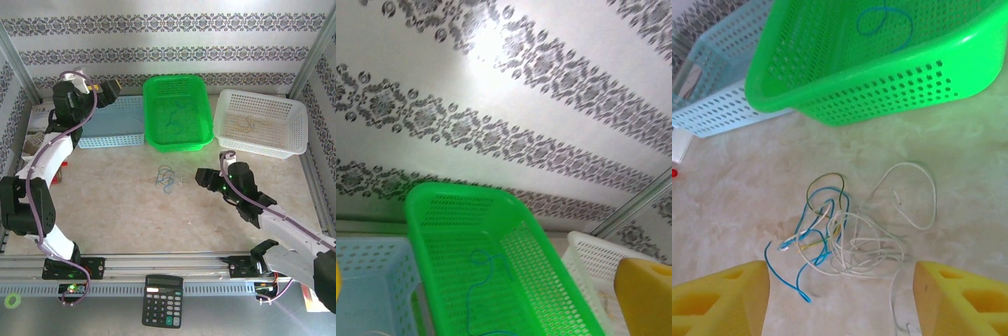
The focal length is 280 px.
Relative to the jaws, the side-to-side position of the green basket at (444,245) is 58 millimeters to the left.
In the gripper's forward direction, the gap from the tips to the green basket at (444,245) measures 315 millimeters.
